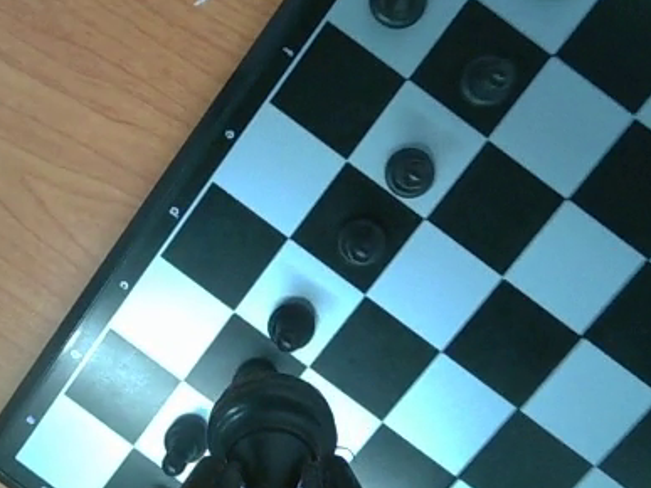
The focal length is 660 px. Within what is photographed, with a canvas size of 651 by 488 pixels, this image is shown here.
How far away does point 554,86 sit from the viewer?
0.211m

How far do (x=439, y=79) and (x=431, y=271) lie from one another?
6.1cm

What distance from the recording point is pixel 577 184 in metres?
0.214

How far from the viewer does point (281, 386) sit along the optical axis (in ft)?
0.324

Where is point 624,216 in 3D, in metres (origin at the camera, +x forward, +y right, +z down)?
(0.215, 0.094, -0.009)

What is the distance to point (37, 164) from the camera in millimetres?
234

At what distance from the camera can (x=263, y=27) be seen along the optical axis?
0.227 m

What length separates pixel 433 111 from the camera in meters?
0.212

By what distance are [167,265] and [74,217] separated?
45mm

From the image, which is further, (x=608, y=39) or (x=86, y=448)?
(x=86, y=448)

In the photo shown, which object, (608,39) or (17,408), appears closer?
(608,39)

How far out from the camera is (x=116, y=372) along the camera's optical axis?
22.6cm

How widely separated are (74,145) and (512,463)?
0.189 meters

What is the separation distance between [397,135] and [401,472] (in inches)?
4.48

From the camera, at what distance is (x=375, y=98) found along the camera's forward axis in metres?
0.212

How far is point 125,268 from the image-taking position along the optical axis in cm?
22.2

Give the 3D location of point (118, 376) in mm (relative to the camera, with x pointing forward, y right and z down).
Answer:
(226, -73, 47)

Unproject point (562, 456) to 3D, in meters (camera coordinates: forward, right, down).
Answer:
(0.225, 0.079, 0.071)

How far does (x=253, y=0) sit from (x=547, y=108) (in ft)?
0.338

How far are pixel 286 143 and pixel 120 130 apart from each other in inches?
2.52
